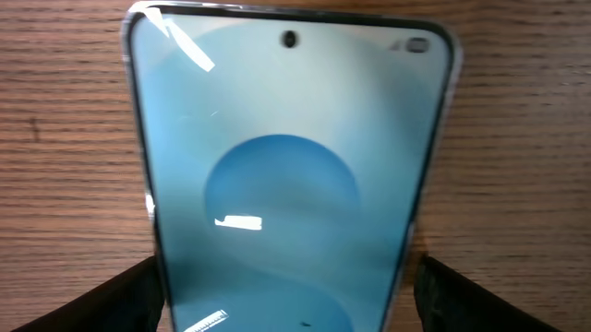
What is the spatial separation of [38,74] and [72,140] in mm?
18

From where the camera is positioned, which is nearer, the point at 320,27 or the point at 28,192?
the point at 320,27

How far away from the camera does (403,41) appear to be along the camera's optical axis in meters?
0.07

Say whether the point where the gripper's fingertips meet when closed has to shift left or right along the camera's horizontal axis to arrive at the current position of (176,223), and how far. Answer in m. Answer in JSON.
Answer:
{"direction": "left", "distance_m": 0.032}

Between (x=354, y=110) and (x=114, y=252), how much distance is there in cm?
8.7

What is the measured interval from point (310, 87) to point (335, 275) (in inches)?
2.19

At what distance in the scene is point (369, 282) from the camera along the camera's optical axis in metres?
0.09

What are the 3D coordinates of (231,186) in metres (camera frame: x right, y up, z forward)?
(-0.017, -0.005, 0.078)

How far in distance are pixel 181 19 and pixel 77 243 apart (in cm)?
7.8

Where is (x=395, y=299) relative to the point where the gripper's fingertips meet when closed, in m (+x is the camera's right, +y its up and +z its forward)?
(0.036, -0.013, 0.009)

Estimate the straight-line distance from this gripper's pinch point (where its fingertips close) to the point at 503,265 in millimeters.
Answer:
70

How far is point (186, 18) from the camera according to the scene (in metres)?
0.07

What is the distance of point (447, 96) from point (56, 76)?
0.10 m

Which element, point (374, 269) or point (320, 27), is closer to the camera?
point (320, 27)

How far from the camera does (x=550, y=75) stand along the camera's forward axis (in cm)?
7.4

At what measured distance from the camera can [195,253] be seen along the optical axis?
0.09 m

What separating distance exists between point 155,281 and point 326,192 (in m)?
0.06

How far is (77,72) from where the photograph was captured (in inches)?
2.89

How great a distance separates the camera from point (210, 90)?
0.228 ft

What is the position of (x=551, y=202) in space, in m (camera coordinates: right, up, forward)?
(0.076, -0.011, 0.088)

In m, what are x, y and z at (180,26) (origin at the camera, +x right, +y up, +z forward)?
(-0.026, 0.031, 0.066)

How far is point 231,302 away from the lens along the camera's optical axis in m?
0.09

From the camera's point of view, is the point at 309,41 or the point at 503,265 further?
the point at 503,265

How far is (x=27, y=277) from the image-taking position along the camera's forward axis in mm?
101
